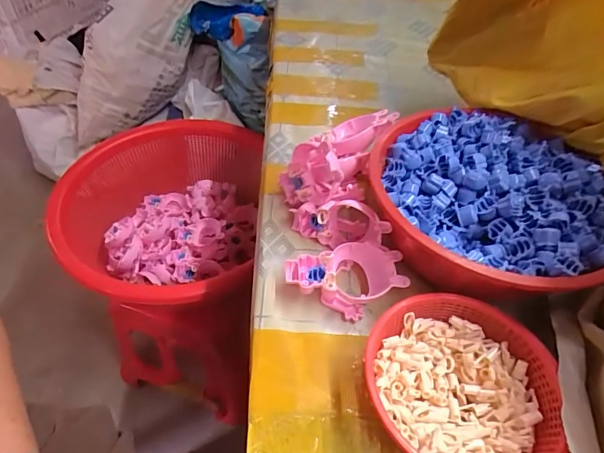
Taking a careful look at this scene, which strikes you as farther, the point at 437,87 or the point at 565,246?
the point at 437,87

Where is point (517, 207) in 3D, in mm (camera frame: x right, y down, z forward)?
(180, -14, 349)

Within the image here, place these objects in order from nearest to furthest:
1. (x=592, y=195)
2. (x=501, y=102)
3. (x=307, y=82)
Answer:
(x=592, y=195) < (x=501, y=102) < (x=307, y=82)

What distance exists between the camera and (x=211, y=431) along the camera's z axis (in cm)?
83.1

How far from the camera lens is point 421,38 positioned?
2.514 ft

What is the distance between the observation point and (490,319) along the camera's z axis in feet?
1.046

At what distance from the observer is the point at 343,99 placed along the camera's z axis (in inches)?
24.76

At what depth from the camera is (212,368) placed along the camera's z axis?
0.791 metres

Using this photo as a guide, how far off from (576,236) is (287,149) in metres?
0.319

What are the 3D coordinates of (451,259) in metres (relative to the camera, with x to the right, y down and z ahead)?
(0.110, 0.026, 0.300)

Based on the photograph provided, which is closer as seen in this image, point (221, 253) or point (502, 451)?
point (502, 451)

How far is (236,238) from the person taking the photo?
757 mm

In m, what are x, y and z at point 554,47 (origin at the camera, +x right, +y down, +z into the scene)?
(0.251, -0.177, 0.433)

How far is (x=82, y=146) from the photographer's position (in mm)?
1280

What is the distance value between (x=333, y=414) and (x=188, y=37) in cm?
113.4

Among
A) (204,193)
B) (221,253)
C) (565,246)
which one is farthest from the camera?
(204,193)

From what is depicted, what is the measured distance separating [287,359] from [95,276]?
367 millimetres

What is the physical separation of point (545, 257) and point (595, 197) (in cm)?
8.3

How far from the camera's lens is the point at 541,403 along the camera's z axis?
286 mm

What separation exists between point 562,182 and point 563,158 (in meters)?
0.027

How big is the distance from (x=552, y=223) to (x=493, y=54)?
0.311m

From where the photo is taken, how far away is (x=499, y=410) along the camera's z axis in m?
0.286
